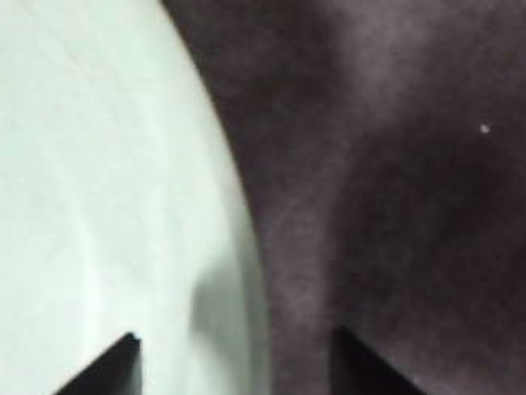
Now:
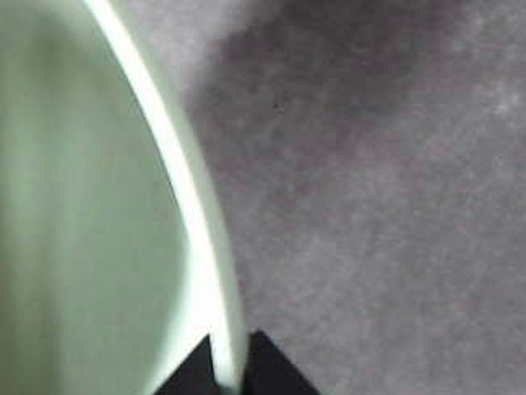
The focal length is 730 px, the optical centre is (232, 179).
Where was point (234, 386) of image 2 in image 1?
moved
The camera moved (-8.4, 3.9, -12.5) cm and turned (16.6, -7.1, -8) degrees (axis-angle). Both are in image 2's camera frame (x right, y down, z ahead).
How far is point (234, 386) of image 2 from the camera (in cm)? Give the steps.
Same point in image 1: it moved, so can't triangulate
Depth by eye ≈ 10.5 cm
